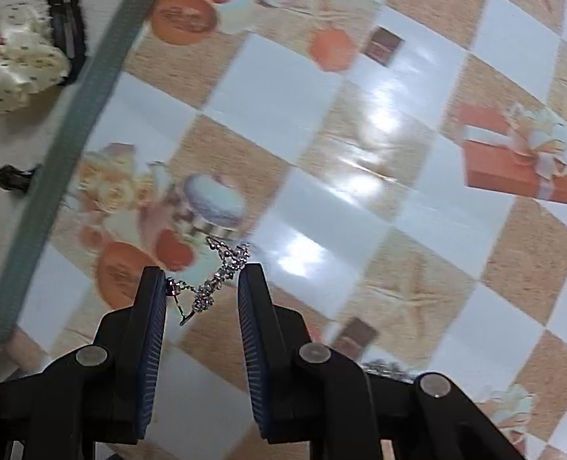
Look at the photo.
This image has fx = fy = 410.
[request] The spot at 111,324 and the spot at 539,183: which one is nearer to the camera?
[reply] The spot at 111,324
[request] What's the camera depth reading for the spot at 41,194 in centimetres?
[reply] Approximately 20.8 cm
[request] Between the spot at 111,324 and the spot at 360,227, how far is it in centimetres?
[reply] Approximately 16.3 cm
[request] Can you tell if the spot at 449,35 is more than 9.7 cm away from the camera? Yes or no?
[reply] Yes
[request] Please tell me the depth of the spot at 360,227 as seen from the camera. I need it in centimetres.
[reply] Approximately 22.9 cm
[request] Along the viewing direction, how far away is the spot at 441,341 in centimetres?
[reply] Approximately 22.3 cm
